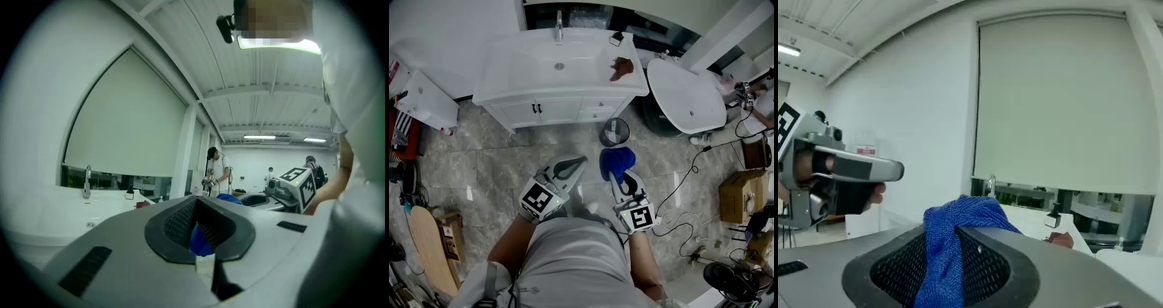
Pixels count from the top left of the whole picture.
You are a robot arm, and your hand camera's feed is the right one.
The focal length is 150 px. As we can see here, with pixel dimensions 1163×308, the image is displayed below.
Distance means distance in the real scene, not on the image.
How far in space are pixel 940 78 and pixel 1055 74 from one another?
978mm

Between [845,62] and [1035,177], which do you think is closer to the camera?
[1035,177]

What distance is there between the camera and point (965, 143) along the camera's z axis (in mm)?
1155

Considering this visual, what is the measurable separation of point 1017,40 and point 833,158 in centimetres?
160.6

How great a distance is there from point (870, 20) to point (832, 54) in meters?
1.343

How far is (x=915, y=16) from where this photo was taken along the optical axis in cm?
122.8

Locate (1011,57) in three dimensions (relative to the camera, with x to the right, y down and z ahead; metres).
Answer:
(0.389, -0.849, 1.189)

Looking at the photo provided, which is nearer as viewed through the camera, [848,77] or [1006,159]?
[1006,159]

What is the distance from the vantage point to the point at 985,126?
125.8 cm

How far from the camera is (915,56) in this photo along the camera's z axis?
4.516 ft

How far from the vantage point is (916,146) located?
50.98 inches

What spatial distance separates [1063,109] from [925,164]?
3.953ft

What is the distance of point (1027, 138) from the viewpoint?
1134mm

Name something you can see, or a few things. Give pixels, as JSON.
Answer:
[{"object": "cloth", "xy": [942, 292]}]

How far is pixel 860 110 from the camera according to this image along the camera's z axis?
5.740 feet

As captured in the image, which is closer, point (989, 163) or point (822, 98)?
point (989, 163)

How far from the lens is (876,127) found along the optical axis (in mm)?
1555

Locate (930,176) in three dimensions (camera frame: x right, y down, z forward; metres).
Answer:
(-0.333, 0.195, 1.221)
